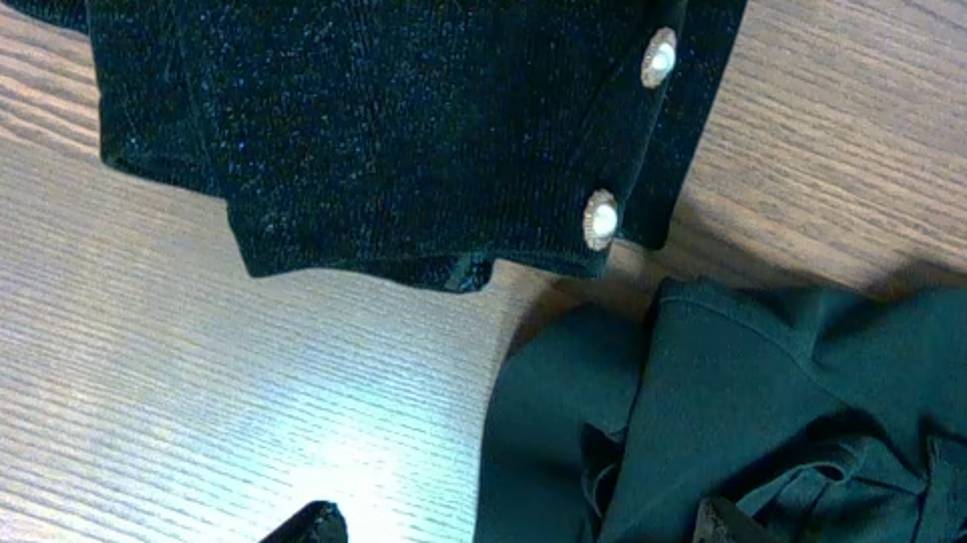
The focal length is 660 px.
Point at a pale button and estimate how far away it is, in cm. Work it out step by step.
Position in the image: (602, 218)
Edges: (601, 190), (601, 248)
Size in pixels = 248 - 190 = 58 px
Physical size ≈ 2.3 cm
Distance = focal length * physical size / size in pixels = 660 * 2.3 / 58 = 26.2 cm
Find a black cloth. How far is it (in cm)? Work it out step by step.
Position in the image: (372, 85)
Edges: (101, 114), (706, 114)
Size in pixels = 706 - 101 = 605 px
Physical size ≈ 27.0 cm
Distance = focal length * physical size / size in pixels = 660 * 27.0 / 605 = 29.5 cm
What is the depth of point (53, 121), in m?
0.311
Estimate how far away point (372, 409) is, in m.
0.323
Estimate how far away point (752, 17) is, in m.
0.326
